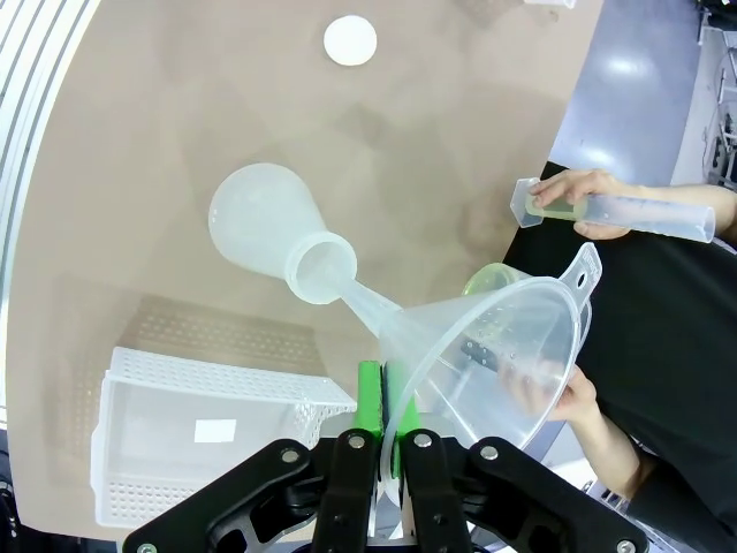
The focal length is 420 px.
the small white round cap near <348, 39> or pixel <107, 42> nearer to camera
pixel <107, 42>
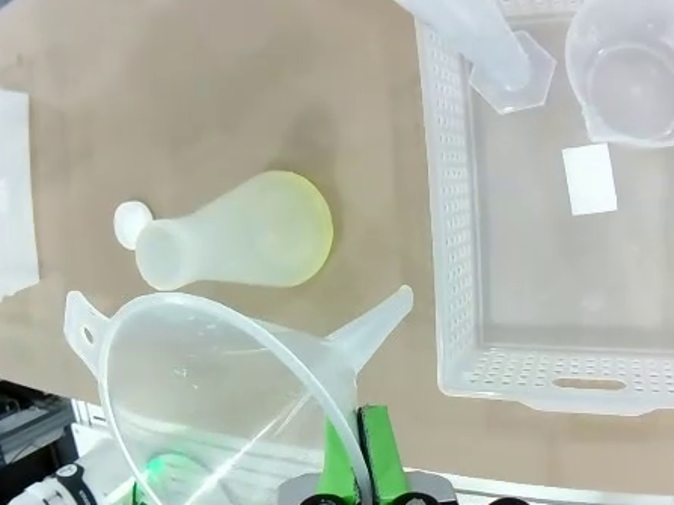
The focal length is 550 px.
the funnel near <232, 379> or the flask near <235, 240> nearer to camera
the funnel
